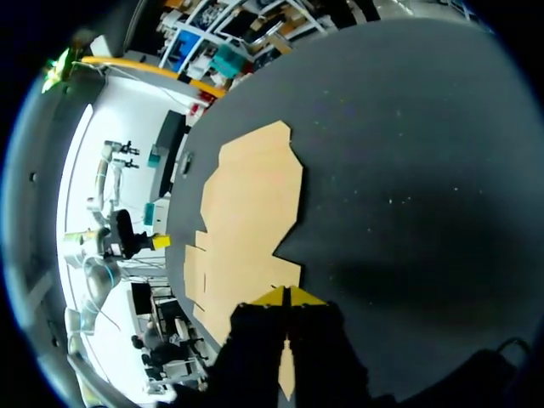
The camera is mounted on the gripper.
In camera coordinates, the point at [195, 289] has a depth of 36 centimeters.
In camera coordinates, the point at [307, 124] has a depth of 20 centimeters.
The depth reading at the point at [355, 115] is 16 centimeters.
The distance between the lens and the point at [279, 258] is 20 centimeters.
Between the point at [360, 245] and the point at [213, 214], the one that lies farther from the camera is the point at [213, 214].
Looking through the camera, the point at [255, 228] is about 24 centimeters away.
